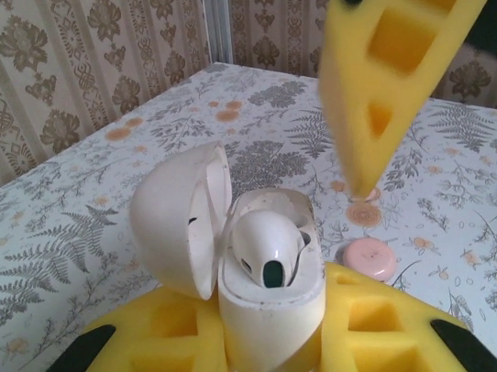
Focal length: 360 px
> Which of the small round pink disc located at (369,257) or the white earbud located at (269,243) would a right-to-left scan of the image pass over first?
the small round pink disc
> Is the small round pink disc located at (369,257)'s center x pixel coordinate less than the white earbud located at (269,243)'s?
no
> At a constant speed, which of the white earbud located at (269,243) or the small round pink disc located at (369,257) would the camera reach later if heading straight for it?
the small round pink disc
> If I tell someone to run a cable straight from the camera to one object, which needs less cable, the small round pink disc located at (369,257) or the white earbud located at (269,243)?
the white earbud
